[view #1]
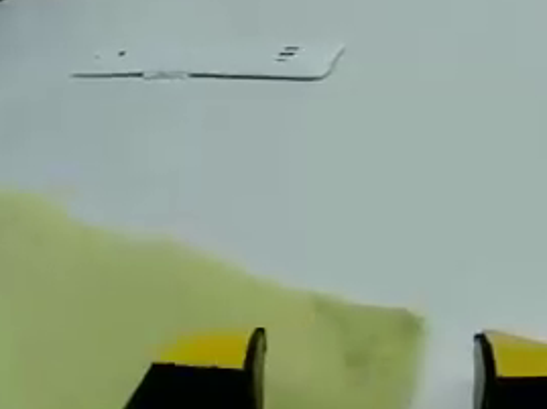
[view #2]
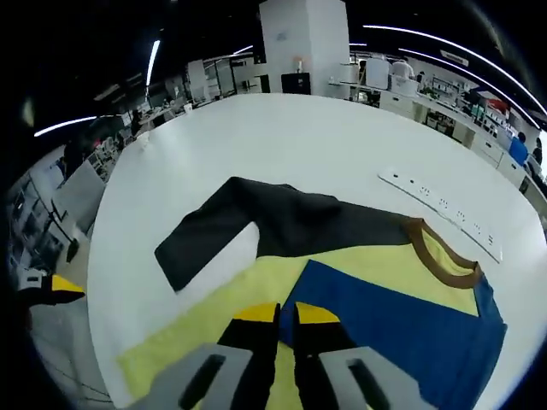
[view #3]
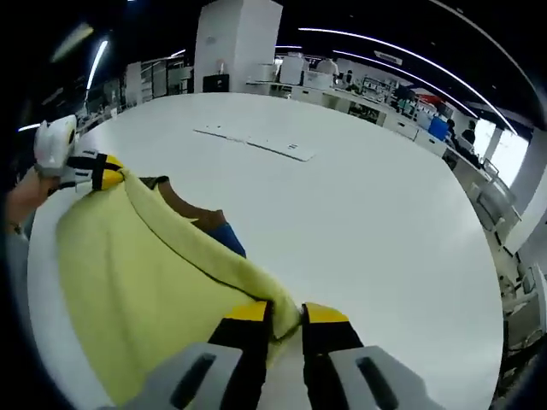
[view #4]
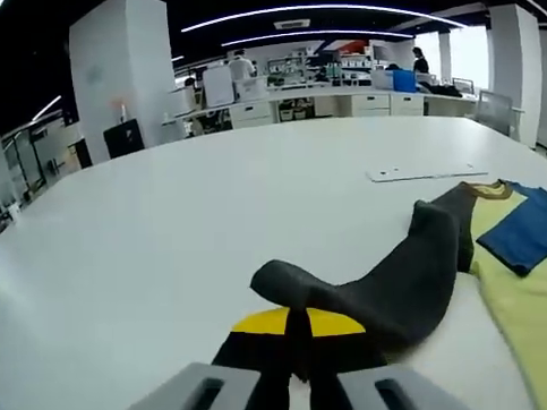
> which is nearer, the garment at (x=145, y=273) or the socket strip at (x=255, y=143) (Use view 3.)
The garment
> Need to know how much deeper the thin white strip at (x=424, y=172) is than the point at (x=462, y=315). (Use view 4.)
0.25 metres
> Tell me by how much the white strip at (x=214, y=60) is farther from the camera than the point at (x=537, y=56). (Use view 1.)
0.09 metres
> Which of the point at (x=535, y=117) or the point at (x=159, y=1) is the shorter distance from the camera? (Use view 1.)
The point at (x=535, y=117)
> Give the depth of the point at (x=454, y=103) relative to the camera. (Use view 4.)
2.12 metres
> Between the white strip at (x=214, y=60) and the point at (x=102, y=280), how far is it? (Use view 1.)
0.22 metres
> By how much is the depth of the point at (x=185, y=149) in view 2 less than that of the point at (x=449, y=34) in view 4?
3.13 metres
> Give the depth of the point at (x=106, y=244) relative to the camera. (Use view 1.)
0.21 metres
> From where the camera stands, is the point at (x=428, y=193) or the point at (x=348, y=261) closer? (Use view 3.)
The point at (x=348, y=261)
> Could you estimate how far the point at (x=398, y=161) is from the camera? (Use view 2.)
0.31 metres
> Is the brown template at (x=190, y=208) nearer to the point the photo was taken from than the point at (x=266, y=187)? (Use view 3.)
Yes
